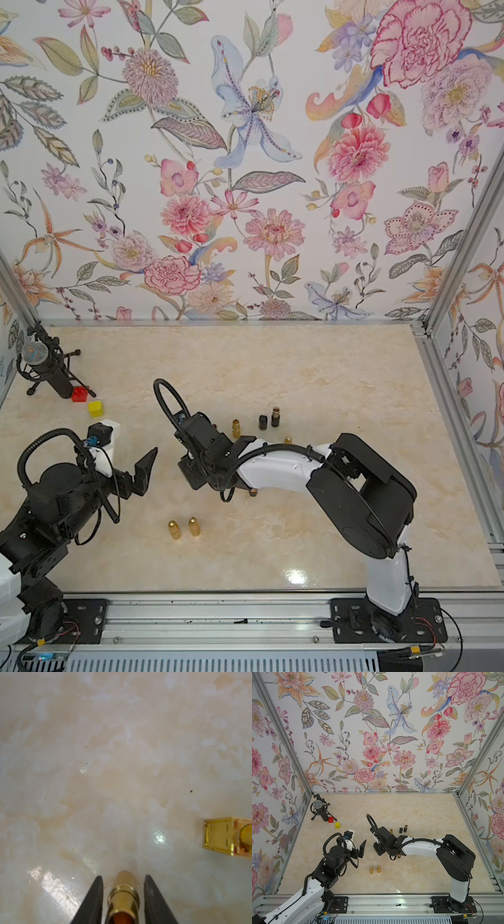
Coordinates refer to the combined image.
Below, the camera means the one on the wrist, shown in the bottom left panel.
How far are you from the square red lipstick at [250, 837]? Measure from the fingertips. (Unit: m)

I'd put it at 0.08 meters.

